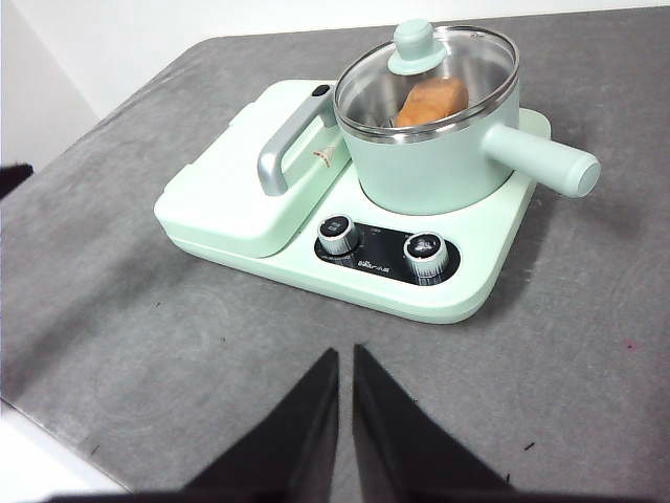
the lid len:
15 centimeters
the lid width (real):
9 centimeters
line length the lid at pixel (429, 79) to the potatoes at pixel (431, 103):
3 centimeters
